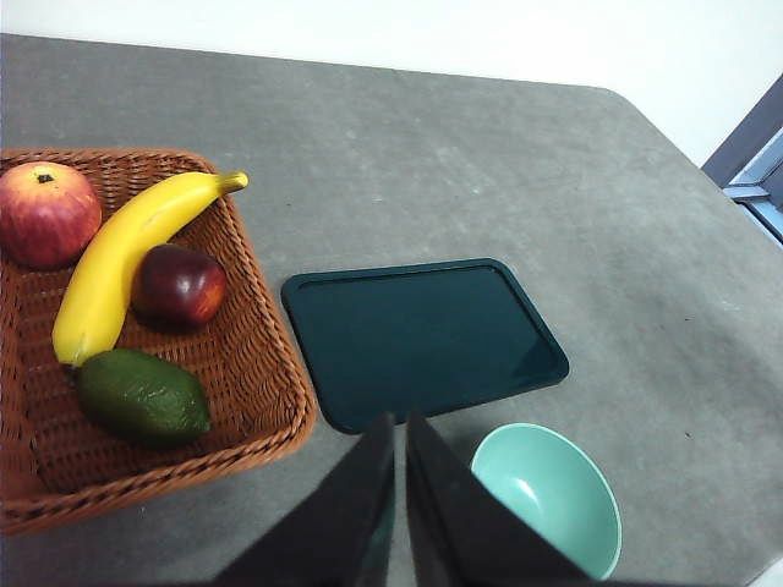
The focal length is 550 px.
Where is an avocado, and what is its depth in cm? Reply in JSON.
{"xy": [137, 394], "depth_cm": 34.4}
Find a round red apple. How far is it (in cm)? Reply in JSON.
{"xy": [50, 207], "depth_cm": 38.8}
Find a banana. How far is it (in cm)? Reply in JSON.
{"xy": [91, 317], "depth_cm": 38.0}
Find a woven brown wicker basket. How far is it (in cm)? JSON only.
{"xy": [66, 471], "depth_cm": 34.7}
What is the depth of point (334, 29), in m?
0.769
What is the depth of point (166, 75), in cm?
65.6
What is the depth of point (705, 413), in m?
0.604
